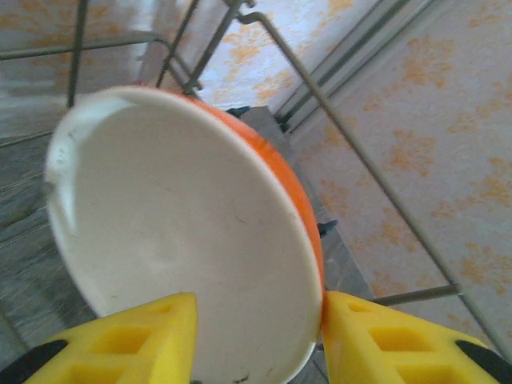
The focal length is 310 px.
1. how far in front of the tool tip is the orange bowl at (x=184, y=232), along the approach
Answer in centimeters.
~4.0 cm
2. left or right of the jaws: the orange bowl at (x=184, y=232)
Left
